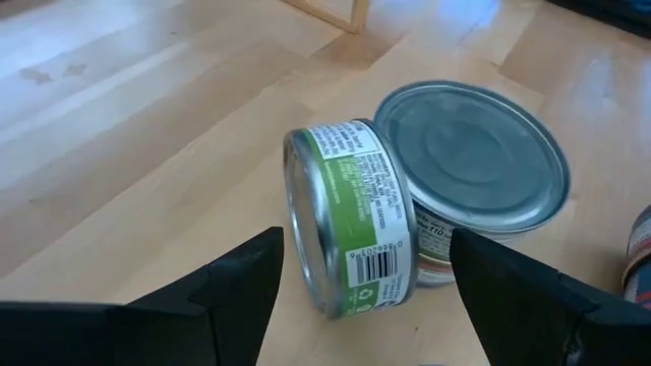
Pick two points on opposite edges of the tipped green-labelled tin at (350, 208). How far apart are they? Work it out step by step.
Actual size ≈ 7.2 cm
Edge pixels: (335, 124), (370, 309)
Size in pixels = √((370 - 335)² + (309 - 124)²) = 188 px
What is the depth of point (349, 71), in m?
0.29
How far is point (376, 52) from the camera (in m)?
0.31
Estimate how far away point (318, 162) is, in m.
0.12
